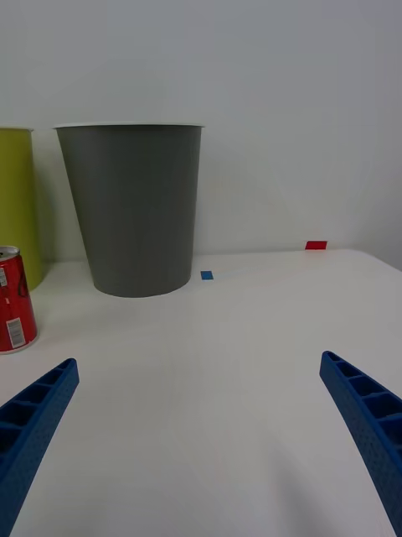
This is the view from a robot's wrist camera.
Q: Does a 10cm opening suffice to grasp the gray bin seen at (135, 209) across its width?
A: no
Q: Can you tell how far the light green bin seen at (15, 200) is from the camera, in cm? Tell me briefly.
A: About 44cm.
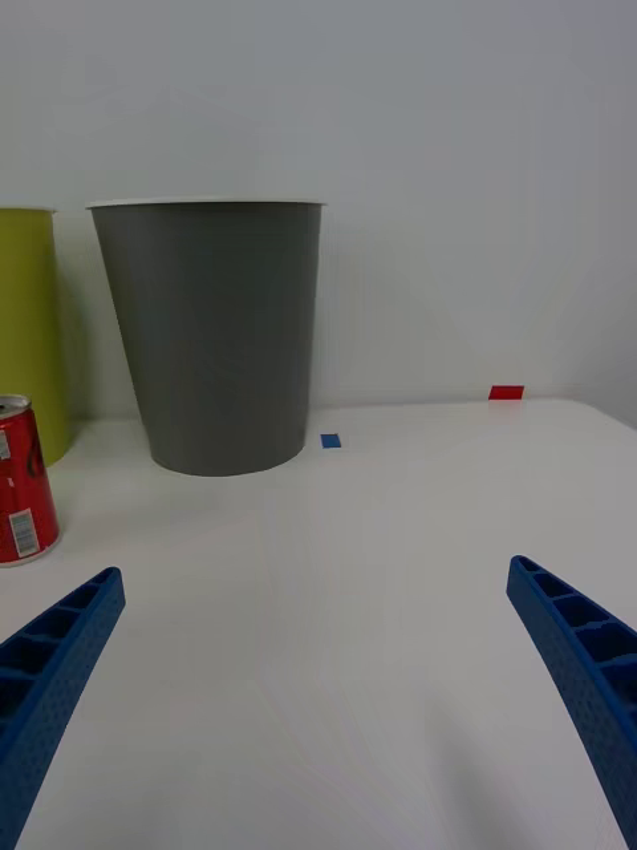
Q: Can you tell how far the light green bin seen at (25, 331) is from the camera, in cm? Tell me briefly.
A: About 44cm.
